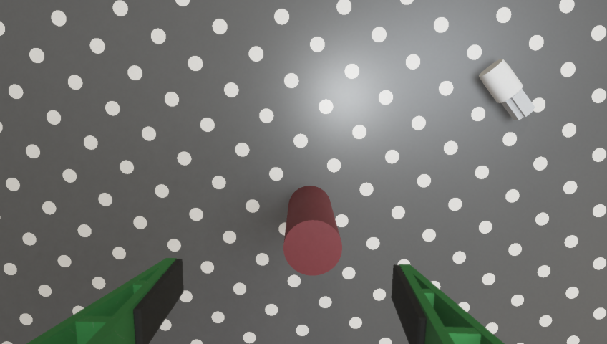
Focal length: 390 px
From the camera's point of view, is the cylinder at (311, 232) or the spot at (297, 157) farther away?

spot at (297, 157)

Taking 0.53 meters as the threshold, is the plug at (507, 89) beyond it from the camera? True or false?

false

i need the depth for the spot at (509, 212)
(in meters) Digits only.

0.251

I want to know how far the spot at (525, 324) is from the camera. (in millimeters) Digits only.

267

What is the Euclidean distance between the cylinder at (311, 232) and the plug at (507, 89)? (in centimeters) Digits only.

14.5

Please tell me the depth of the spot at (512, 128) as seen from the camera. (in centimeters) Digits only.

24.1

